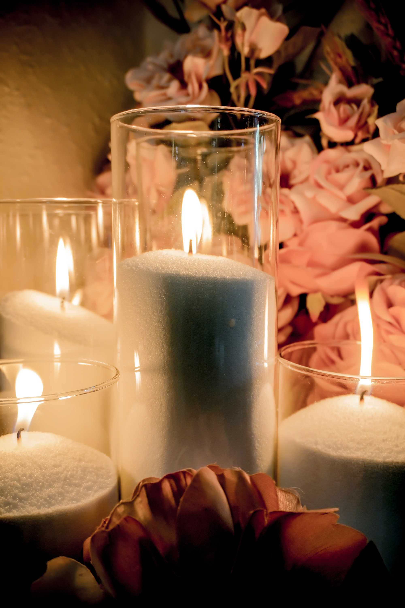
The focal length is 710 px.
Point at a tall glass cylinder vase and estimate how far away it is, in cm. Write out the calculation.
Location: (196, 288)
Edge pixels: (193, 464), (196, 109)
Size in the image = sqrt((196 - 193)**2 + (464 - 109)**2) = 355 px
Actual size ~ 18.5 cm
Depth = focal length * actual size / size in the image = 710 * 18.5 / 355 = 37.0 cm
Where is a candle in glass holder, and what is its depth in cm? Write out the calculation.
Location: (194, 361)
Edge pixels: (192, 466), (194, 193)
Size in the image = sqrt((194 - 192)**2 + (466 - 193)**2) = 273 px
Actual size ~ 13.9 cm
Depth = focal length * actual size / size in the image = 710 * 13.9 / 273 = 36.2 cm
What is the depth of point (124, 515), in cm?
32.4
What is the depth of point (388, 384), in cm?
37.9
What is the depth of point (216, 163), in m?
0.370
